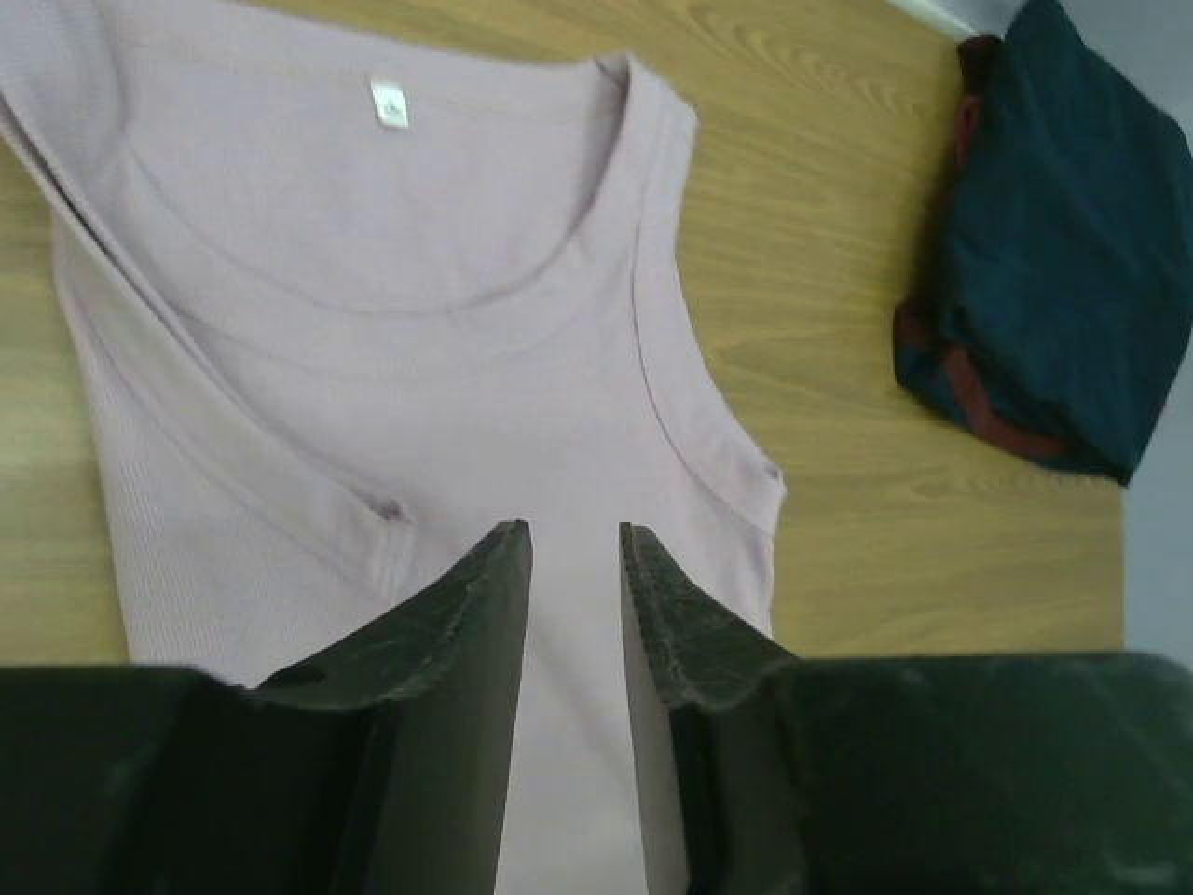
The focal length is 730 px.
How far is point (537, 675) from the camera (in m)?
0.309
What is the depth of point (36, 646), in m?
0.220
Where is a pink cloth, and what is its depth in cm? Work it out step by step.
Pixel: (366, 340)
Edges: (106, 499), (697, 356)
Apparent size = √((697 − 106)² + (499 − 356)²) = 608 px
True size ≈ 24.7 cm
Distance = focal length × true size / apparent size = 730 × 24.7 / 608 = 29.7 cm
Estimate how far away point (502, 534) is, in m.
0.134
